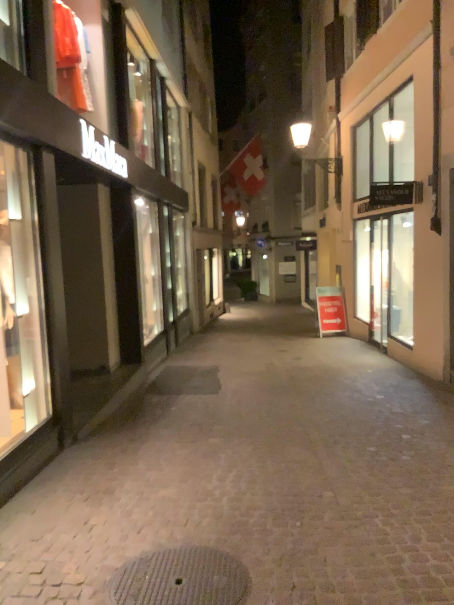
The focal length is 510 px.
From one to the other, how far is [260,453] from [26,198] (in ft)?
9.36

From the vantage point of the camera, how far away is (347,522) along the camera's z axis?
3.13 m

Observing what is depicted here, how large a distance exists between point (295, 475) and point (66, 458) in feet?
6.14

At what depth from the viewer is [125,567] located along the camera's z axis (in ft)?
8.87

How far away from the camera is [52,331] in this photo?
4.45 m

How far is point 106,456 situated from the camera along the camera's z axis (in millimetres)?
4258

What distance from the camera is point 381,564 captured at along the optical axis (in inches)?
106

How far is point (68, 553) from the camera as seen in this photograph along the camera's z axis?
2.83 metres

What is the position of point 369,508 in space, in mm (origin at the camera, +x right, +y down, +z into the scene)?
(928, 1379, 3301)

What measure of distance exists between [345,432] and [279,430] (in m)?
0.62

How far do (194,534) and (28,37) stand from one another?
3.96 metres

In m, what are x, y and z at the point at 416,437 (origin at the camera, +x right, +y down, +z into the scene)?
(1.69, 1.26, 4.53)

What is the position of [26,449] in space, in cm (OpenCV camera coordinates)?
(-150, 115, 382)

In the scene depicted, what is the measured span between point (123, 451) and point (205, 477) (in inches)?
36.2

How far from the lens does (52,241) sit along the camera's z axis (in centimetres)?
440

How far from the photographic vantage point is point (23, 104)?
375 centimetres

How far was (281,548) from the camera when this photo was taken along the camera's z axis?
2.86 metres
